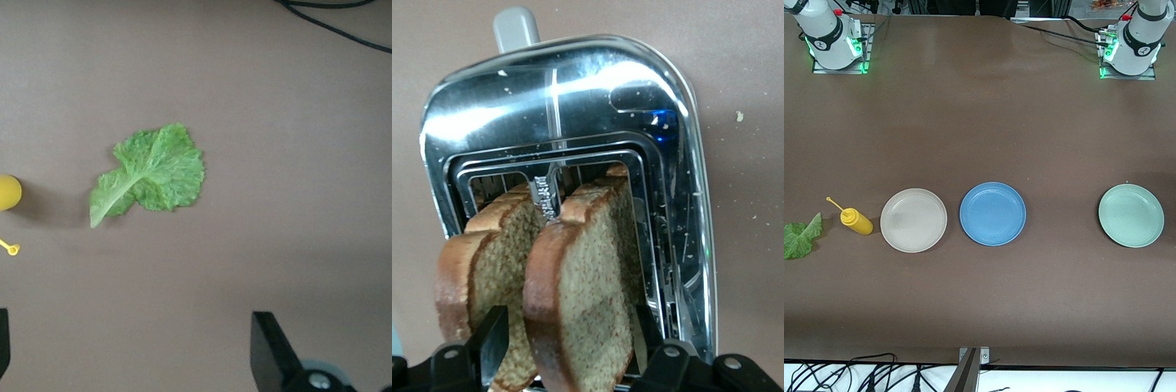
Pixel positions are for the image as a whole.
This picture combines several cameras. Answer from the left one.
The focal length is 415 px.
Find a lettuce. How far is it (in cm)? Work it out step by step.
Position in the image: (149, 174)
Edges: (97, 182), (203, 160)
Size in pixels = √((203 - 97)² + (182 - 160)²) = 108 px
True size ≈ 14.4 cm
Distance = focal length × true size / size in pixels = 415 × 14.4 / 108 = 55.3 cm
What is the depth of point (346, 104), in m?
0.56
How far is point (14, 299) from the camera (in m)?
0.57
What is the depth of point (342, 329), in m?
0.57
